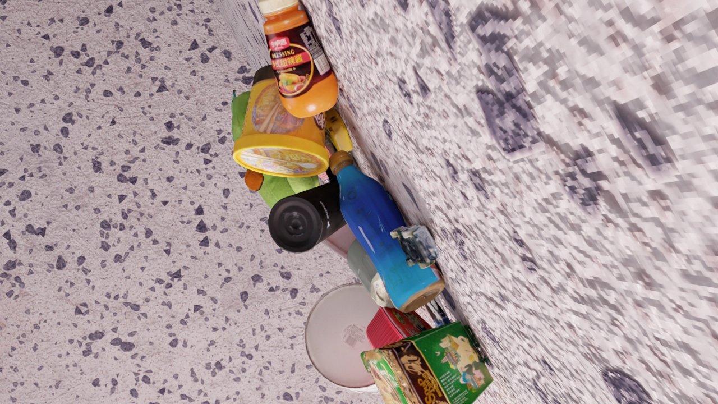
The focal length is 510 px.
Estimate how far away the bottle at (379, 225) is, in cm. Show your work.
Edges: (339, 151), (424, 305)
Actual size across the view ≈ 21.4 cm
Apparent size = √((424 − 339)² + (305 − 151)²) = 176 px
Depth = focal length × actual size / apparent size = 510 × 21.4 / 176 = 62.0 cm
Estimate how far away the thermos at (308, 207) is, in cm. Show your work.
Edges: (270, 233), (339, 191)
Actual size across the view ≈ 11.1 cm
Apparent size = √((339 − 270)² + (233 − 191)²) = 81 px
Depth = focal length × actual size / apparent size = 510 × 11.1 / 81 = 69.9 cm
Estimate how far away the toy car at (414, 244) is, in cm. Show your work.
Edges: (401, 226), (425, 267)
Actual size across the view ≈ 4.9 cm
Apparent size = √((425 − 401)² + (267 − 226)²) = 48 px
Depth = focal length × actual size / apparent size = 510 × 4.9 / 48 = 52.1 cm
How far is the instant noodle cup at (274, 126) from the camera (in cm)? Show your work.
Edges: (270, 65), (270, 175)
Actual size across the view ≈ 14.0 cm
Apparent size = 175 − 65 = 110 px
Depth = focal length × actual size / apparent size = 510 × 14.0 / 110 = 64.9 cm
